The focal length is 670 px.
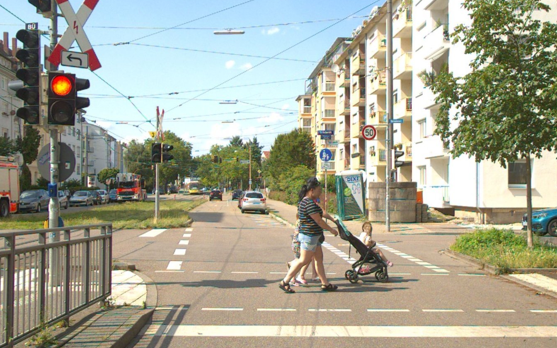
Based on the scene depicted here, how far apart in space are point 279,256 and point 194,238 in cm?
625

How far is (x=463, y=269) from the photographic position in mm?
12976

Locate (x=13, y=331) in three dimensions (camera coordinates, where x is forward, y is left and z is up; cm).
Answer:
(528, 208, -118)

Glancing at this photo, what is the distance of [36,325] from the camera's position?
581cm

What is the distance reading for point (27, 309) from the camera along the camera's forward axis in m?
5.58

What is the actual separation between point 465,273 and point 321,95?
63.8 metres

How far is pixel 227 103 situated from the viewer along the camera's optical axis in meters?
53.9

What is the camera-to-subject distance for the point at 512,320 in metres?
7.61

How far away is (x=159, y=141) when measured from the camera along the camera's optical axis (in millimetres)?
26954

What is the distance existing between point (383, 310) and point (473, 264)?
6471 mm

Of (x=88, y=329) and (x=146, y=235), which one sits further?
(x=146, y=235)

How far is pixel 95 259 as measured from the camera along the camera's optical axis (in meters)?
7.57

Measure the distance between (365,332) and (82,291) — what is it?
303cm

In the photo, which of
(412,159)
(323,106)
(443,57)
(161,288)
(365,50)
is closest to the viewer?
(161,288)

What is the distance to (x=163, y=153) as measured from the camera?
26.7 metres

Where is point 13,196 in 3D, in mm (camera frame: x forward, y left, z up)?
(35593, 14033, -1127)

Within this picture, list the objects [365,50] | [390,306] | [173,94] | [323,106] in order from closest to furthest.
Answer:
1. [390,306]
2. [173,94]
3. [365,50]
4. [323,106]

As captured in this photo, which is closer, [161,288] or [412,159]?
[161,288]

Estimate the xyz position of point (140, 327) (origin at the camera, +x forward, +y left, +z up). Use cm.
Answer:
(703, 145, -154)

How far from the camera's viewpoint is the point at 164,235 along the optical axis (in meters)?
21.6

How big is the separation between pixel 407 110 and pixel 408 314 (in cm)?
3638

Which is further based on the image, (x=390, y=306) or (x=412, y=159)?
(x=412, y=159)

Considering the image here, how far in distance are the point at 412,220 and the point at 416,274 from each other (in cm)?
1816
